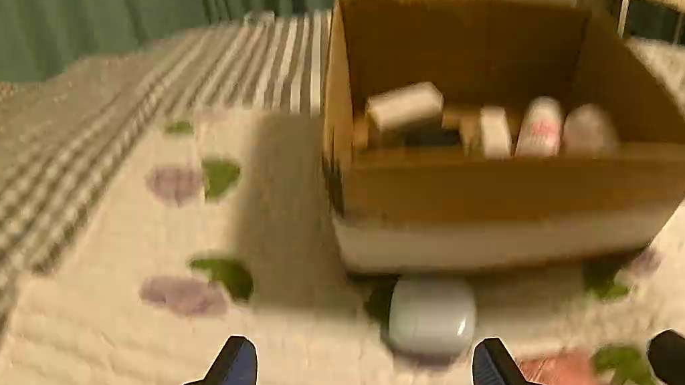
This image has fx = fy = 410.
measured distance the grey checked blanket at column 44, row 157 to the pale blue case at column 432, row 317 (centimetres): 31
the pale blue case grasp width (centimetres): 5
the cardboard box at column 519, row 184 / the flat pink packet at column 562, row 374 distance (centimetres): 12
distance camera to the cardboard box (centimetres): 17
